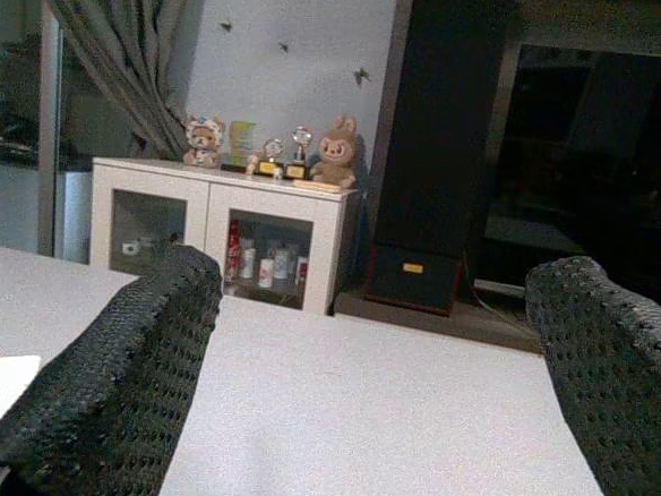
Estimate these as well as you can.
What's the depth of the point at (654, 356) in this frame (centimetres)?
It's roughly 6.3 centimetres from the lens.
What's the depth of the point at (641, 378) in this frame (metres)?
Somewhere near 0.065 metres.
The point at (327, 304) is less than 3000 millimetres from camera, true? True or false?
true
